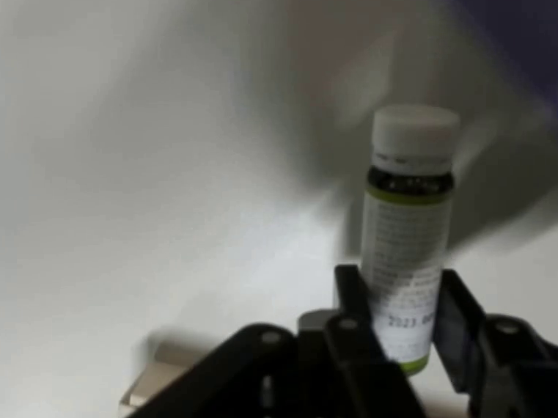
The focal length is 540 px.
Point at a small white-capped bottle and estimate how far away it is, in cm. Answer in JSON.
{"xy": [406, 233], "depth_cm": 14.4}
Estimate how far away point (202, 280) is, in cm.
20.2
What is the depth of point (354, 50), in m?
0.161
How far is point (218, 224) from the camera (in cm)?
19.1
